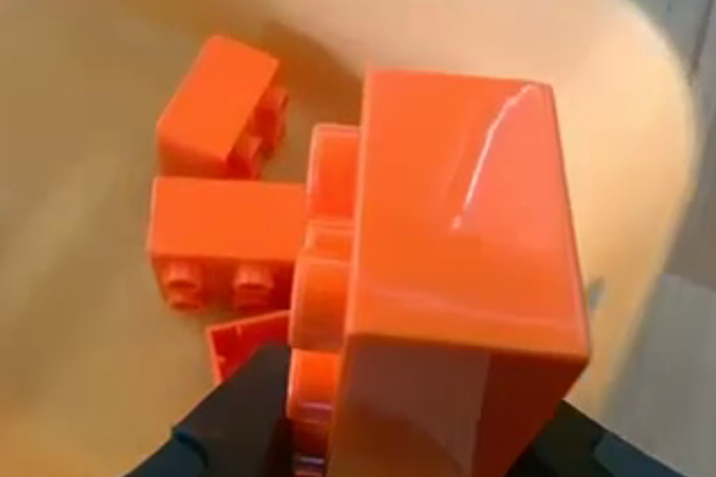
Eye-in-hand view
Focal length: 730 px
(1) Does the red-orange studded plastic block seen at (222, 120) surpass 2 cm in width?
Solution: yep
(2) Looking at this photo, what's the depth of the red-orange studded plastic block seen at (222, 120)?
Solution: The red-orange studded plastic block seen at (222, 120) sits about 17.9 cm away.
